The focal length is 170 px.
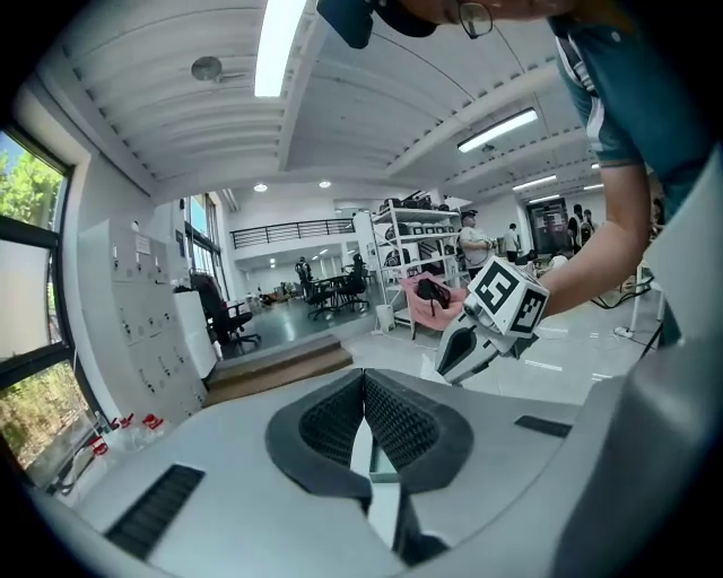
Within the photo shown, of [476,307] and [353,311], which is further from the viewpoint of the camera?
[353,311]

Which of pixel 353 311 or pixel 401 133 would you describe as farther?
pixel 353 311

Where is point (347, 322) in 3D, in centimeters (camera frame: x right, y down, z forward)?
(-38.3, 84.3, 385.2)

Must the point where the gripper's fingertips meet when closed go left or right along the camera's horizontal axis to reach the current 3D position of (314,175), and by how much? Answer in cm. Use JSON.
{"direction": "left", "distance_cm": 104.2}

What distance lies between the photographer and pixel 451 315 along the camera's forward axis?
2.623m

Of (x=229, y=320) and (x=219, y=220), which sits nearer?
(x=229, y=320)

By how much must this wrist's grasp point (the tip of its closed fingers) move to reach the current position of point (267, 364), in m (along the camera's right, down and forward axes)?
(-1.651, 1.281, 2.410)

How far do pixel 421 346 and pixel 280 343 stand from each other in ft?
8.874

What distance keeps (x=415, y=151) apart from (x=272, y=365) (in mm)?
5140

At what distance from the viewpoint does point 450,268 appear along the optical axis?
5.097 m

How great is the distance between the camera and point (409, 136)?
2.783m

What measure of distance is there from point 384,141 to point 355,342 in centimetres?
433.7

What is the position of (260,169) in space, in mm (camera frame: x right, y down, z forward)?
(-1948, -2185, 2551)

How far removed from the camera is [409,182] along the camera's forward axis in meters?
4.472

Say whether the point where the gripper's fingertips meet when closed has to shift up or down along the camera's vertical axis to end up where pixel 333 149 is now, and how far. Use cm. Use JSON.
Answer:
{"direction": "up", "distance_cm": 282.8}

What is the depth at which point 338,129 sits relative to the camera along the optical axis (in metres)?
2.342

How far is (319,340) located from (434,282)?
2.615 m

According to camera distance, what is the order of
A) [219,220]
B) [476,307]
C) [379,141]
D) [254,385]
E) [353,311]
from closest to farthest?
[476,307]
[254,385]
[379,141]
[353,311]
[219,220]

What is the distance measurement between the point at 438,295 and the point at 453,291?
0.291 metres

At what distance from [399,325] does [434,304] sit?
65.57 inches

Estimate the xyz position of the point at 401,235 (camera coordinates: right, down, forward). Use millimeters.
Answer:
(830, -1117, 3639)

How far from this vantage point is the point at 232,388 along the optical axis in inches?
77.60

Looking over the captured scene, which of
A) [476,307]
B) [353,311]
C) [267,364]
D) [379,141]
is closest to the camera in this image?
[476,307]

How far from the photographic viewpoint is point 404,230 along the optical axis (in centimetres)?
370.5

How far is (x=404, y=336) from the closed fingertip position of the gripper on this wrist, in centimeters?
356.3

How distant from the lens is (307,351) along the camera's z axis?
287.4 cm

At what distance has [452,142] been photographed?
3.024m
